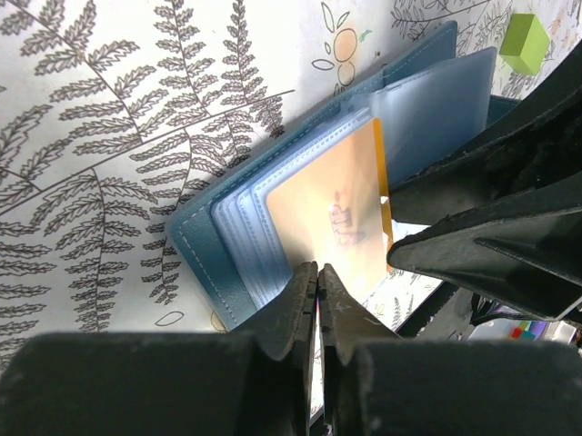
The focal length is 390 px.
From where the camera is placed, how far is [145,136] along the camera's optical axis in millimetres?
100

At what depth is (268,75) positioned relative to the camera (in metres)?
0.119

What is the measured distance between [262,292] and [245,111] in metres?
0.061

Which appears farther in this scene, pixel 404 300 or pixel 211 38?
pixel 404 300

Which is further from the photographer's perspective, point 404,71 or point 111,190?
point 404,71

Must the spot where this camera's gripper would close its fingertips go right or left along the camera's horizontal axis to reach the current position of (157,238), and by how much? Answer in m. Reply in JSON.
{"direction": "left", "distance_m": 0.047}

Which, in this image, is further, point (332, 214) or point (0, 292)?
point (332, 214)

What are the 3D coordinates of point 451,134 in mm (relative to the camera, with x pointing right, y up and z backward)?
(74, 38, -174)

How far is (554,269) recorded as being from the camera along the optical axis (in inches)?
5.77

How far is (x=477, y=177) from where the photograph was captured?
0.168 meters

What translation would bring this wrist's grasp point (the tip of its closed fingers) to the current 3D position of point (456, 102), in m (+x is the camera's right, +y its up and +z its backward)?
(0.062, 0.070, -0.015)

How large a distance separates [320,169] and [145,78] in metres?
0.060

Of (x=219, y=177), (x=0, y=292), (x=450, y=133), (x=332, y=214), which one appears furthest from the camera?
(x=450, y=133)

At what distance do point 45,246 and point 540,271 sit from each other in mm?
179

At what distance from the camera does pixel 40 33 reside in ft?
0.259

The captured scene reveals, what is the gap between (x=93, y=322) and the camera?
0.108 metres

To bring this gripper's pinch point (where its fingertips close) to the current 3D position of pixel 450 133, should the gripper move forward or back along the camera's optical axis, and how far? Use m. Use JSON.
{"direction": "forward", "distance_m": 0.024}

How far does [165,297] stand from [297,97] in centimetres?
7.6

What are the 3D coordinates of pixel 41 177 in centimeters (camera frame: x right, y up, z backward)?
(-5.3, 0.9, -8.8)

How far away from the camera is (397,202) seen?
0.565ft

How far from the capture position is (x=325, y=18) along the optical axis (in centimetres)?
12.7

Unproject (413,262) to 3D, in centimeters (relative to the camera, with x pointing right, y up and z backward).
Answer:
(5.0, -1.8, -15.5)

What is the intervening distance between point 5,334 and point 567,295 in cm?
19.0

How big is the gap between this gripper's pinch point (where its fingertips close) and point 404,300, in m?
0.139

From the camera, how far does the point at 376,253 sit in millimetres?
177

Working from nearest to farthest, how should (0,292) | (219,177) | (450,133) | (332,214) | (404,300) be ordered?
(0,292) < (219,177) < (332,214) < (450,133) < (404,300)

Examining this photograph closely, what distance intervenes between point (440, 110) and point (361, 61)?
0.042 meters
